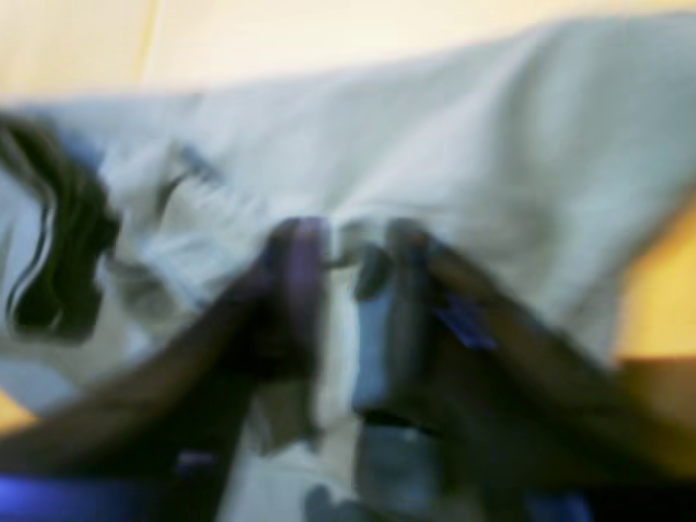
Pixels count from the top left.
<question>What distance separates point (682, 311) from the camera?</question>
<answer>104 mm</answer>
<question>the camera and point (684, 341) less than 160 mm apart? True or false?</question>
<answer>True</answer>
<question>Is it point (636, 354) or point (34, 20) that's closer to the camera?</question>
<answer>Point (636, 354)</answer>
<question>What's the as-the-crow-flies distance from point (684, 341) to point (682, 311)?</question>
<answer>8 mm</answer>
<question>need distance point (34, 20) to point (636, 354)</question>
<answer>382 mm</answer>
